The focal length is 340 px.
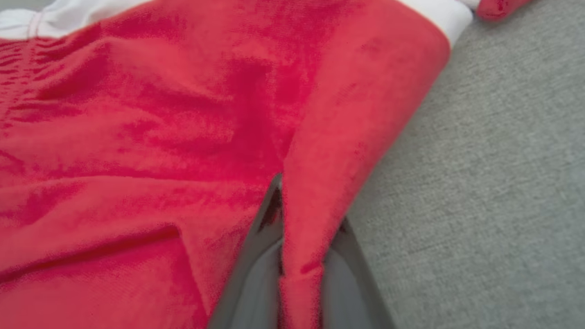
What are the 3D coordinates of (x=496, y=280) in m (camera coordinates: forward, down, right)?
(0.095, 0.032, 0.056)

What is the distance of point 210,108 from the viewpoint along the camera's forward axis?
116 millimetres

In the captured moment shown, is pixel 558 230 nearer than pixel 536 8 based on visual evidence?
Yes

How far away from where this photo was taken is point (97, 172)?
0.116 metres

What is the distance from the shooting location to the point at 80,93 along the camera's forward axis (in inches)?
4.69

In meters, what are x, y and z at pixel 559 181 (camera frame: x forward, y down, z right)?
(0.098, 0.005, 0.077)

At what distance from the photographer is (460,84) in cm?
12.0

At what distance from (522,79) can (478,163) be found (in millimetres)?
35

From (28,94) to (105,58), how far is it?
3.1cm

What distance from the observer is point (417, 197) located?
0.354 ft

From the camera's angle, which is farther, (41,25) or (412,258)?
(41,25)

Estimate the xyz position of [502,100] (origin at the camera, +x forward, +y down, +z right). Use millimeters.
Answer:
(113, -21, 70)

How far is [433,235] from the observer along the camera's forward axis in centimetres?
10.3

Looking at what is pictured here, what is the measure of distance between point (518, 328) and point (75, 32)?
169 mm

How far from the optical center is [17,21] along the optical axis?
0.128 meters

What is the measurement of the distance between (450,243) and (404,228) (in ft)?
0.043

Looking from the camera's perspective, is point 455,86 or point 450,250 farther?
point 455,86

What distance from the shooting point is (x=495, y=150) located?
107mm

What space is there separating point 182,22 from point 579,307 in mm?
142

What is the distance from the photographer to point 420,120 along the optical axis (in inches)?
4.67
